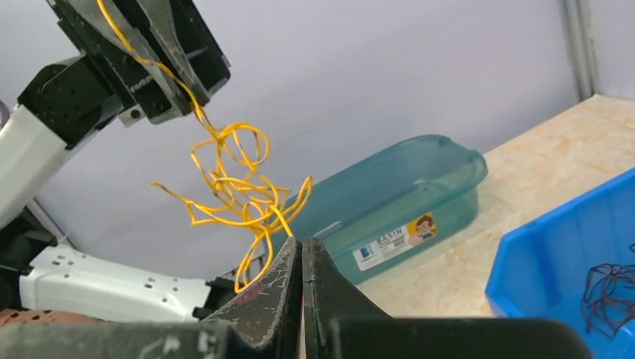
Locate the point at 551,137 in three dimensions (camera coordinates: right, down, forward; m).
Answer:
(0.422, -0.076, 0.746)

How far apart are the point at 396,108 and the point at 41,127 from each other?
23.00 inches

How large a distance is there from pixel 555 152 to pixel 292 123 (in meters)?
0.456

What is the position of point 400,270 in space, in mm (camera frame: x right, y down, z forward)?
(123, 135, 610)

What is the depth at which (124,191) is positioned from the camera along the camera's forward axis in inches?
28.38

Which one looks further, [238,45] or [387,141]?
[387,141]

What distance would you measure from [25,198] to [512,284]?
1.646 ft

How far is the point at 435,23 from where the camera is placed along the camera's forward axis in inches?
29.51

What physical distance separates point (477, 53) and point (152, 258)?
721 mm

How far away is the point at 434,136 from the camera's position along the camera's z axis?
758 mm

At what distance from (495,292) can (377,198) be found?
38.1 cm

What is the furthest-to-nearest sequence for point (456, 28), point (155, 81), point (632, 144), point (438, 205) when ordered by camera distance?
point (456, 28)
point (632, 144)
point (438, 205)
point (155, 81)

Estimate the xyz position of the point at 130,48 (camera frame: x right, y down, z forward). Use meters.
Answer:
(-0.109, -0.077, 0.242)

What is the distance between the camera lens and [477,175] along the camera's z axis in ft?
1.932

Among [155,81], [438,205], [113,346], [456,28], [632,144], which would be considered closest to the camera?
[113,346]

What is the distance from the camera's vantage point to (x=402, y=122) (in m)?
0.794

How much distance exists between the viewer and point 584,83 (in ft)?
2.729

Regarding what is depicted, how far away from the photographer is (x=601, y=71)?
0.802 meters

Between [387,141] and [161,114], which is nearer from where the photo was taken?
[161,114]

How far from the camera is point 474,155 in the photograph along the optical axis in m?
0.637

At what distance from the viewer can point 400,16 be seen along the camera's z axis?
733 millimetres

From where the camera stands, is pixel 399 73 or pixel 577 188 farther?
pixel 399 73

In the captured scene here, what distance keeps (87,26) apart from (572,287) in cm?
49.7
